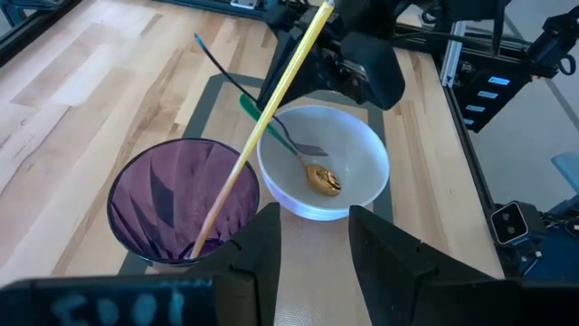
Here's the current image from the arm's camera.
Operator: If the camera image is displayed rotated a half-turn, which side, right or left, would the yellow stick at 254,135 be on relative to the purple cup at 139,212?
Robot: left
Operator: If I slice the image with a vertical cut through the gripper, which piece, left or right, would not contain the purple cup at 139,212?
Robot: right
